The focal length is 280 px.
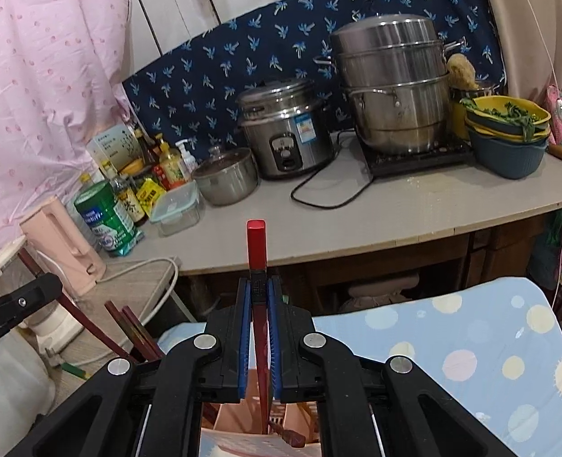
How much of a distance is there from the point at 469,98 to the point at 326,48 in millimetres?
480

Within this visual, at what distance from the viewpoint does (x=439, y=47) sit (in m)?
0.448

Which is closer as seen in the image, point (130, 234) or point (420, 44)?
point (420, 44)

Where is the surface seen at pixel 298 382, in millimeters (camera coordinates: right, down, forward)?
(5, 39, 62)

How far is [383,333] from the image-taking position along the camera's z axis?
0.356 m

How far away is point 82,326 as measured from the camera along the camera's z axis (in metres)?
0.435

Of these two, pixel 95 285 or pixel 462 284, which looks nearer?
pixel 95 285

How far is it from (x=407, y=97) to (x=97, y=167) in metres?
1.004

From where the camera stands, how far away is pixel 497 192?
452 millimetres

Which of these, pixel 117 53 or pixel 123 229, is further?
pixel 117 53

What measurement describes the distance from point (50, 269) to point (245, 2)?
1059 millimetres

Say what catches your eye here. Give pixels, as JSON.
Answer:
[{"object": "red chopstick", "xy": [256, 244]}]

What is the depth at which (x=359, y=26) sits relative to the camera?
455 millimetres

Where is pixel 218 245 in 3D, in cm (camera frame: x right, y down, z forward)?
(-13.9, 3.8, 61.6)

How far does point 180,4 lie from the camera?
781 mm

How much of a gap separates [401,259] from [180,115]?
3.078 feet

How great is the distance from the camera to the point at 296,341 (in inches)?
3.04

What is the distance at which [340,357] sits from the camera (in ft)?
0.218
